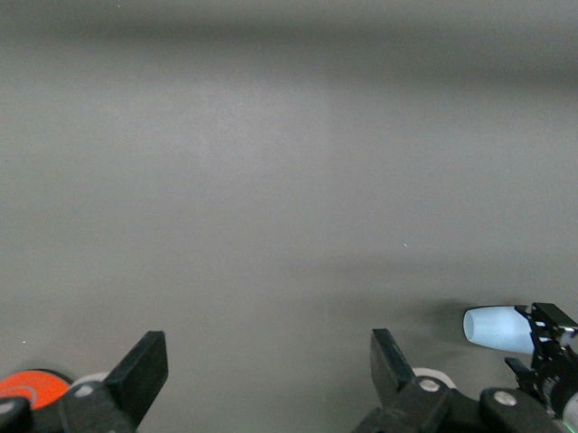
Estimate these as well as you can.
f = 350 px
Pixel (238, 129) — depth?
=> ~59.3 cm.
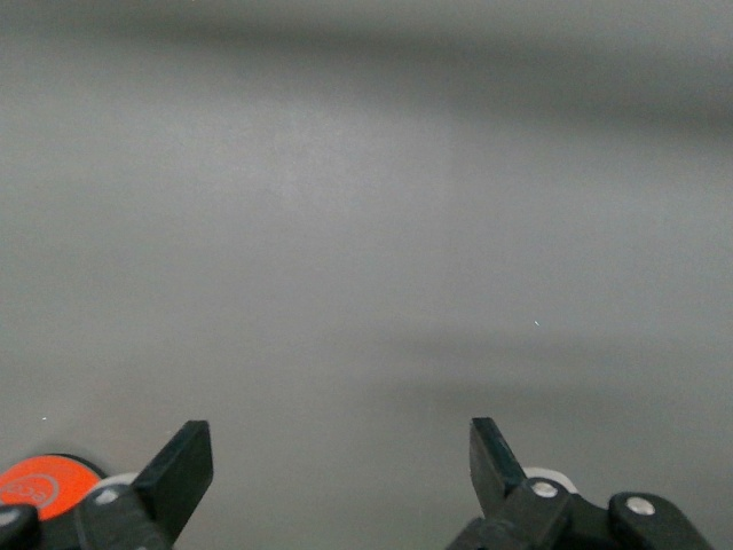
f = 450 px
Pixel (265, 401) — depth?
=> ~63.8 cm.
